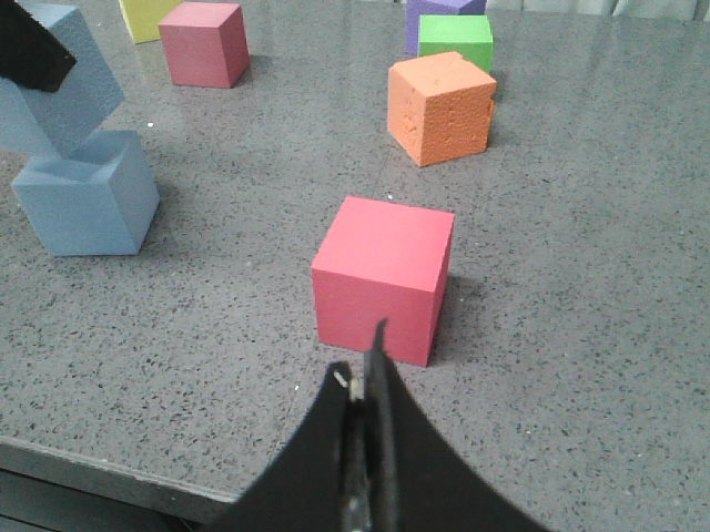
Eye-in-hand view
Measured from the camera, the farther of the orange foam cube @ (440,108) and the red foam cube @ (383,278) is the orange foam cube.
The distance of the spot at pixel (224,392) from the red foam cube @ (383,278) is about 0.10 m.
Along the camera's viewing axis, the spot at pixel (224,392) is 0.29 m out.
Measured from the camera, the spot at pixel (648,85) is 0.52 m away.
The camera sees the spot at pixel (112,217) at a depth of 0.34 m.
